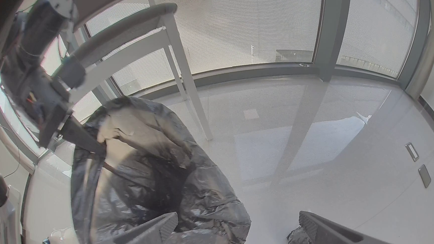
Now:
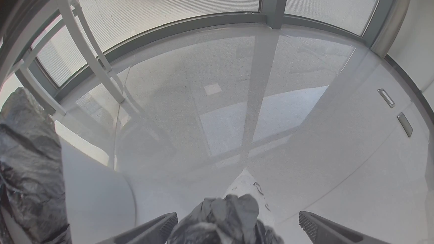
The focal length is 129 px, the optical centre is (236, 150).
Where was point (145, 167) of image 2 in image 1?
[243, 200]
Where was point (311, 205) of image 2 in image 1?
hidden
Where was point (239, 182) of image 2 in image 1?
hidden
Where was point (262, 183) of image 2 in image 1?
hidden
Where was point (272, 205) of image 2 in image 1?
hidden
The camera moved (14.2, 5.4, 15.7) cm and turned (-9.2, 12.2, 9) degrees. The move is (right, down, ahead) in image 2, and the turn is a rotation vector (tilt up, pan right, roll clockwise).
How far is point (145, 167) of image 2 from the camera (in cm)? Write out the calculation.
Match in image 1: (243, 200)
Lens distortion: too large to triangulate
Estimated depth ≈ 22.6 cm
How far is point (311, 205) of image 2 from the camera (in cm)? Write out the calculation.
Match in image 1: hidden, so can't triangulate
Estimated depth ≈ 20.3 cm
